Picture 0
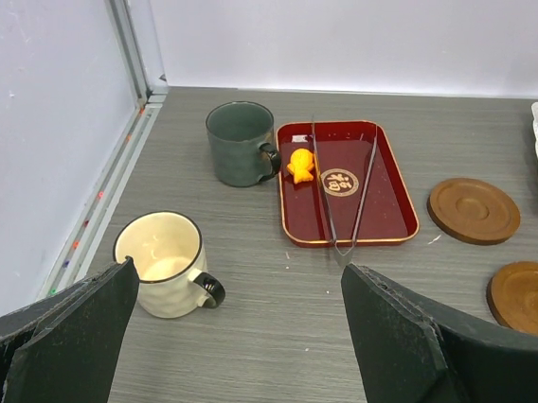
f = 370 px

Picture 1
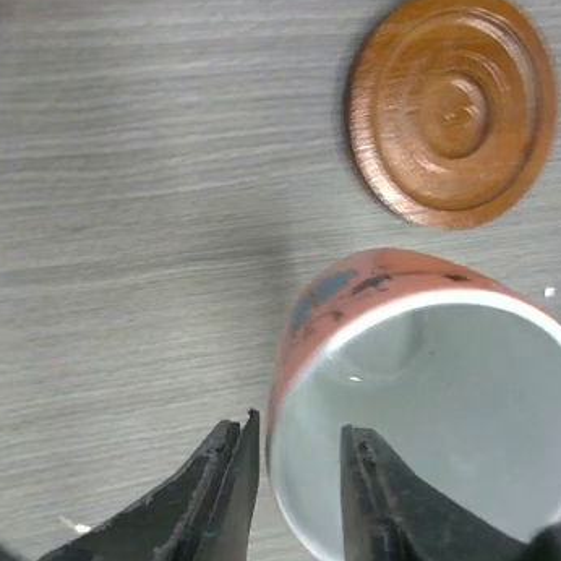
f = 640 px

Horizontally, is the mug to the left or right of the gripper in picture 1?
right
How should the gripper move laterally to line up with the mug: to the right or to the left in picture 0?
left
